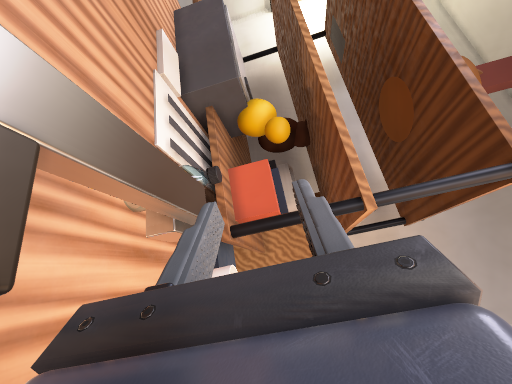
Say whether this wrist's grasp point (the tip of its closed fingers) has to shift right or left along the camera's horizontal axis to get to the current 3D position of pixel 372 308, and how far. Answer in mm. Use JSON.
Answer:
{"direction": "right", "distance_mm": 24}

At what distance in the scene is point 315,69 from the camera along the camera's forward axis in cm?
82.3

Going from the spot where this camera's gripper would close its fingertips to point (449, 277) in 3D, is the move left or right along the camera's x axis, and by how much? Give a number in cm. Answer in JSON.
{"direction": "right", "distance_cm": 4.2}

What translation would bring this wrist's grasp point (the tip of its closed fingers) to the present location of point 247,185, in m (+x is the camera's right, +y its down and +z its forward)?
(-0.032, -0.033, 0.675)

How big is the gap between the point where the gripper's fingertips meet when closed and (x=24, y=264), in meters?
0.275

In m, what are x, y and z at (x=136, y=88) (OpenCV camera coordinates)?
(-0.290, -0.251, 0.539)

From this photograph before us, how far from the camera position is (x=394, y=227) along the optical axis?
1426 millimetres

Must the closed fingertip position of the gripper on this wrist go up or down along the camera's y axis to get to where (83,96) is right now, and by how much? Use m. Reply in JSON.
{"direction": "up", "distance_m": 0.052}

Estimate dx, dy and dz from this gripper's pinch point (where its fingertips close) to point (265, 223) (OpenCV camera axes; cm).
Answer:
(2.9, 8.9, 53.3)

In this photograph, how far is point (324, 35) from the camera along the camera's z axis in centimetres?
184.9

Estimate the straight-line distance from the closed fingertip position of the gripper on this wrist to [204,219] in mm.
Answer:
39

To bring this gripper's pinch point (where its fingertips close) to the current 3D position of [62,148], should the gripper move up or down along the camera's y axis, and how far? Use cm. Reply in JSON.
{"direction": "up", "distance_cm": 2.5}

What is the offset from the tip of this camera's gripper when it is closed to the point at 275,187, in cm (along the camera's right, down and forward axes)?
(8.0, -2.7, 75.6)

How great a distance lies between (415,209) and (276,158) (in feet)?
3.166

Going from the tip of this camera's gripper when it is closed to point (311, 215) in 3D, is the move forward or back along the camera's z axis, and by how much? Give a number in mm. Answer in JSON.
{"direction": "back", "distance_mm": 50}

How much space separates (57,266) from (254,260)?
1076mm

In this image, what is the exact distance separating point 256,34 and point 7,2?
2.377 metres

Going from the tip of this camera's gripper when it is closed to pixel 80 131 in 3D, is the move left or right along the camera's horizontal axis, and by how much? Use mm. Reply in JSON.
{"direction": "left", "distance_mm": 76}

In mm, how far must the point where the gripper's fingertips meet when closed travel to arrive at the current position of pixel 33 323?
284

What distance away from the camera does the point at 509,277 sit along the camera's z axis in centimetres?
122.9
